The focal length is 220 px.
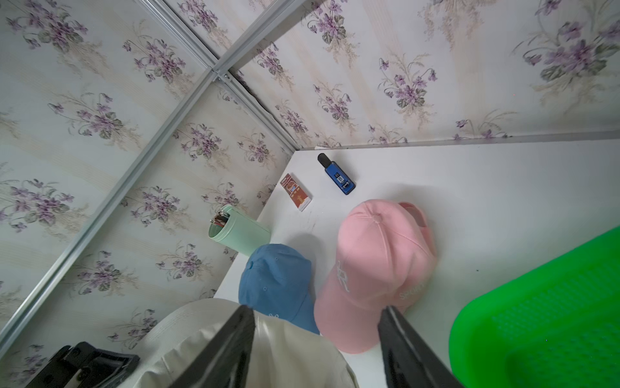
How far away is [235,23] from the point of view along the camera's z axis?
0.557m

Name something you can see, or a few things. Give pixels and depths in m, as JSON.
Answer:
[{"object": "blue cap", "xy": [275, 278], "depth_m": 0.470}, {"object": "pink cap", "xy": [375, 269], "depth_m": 0.349}]

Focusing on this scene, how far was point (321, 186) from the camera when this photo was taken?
681 mm

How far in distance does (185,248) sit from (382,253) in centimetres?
67.0

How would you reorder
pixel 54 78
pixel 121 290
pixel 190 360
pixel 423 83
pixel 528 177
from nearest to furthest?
1. pixel 190 360
2. pixel 528 177
3. pixel 423 83
4. pixel 54 78
5. pixel 121 290

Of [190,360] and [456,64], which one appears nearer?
[190,360]

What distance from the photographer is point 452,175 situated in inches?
17.29

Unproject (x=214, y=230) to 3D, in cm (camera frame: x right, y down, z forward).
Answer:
(-29.4, 10.7, 65.6)

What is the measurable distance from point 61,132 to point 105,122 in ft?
0.288

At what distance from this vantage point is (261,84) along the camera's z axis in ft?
2.383

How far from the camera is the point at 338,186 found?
0.600m

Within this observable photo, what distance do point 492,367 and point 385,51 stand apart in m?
0.484

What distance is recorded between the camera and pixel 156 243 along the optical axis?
679mm

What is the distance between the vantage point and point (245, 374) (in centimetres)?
9.0

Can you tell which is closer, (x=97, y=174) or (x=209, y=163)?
(x=97, y=174)

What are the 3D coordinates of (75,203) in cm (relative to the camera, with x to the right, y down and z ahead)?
(-60.7, 2.5, 55.6)

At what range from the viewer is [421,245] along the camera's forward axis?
0.344 m

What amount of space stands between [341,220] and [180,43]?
2.249ft
